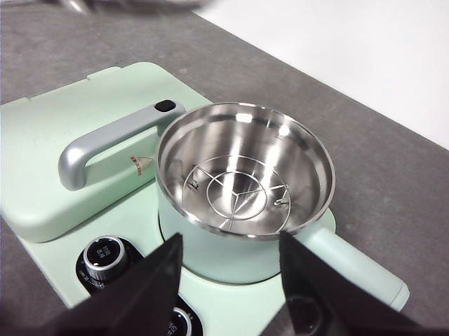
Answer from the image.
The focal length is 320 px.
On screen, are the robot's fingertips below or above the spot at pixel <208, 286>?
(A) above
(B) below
(A)
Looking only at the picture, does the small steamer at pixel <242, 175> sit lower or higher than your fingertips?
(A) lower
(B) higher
(B)
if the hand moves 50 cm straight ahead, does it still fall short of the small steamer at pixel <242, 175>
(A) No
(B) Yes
(A)
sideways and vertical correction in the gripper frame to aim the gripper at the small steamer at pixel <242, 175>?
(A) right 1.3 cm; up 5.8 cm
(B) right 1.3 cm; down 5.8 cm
(B)
